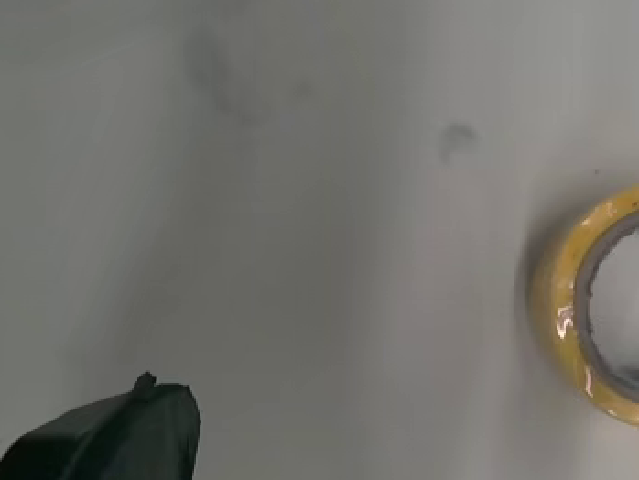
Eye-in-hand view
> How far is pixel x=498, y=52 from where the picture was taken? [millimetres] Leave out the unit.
129
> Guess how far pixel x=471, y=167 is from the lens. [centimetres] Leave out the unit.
12.8
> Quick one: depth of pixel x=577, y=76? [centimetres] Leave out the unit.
12.7
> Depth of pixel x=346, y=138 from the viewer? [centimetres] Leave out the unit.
13.0
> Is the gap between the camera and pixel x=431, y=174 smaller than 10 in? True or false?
true
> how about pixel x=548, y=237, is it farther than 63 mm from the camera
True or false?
true
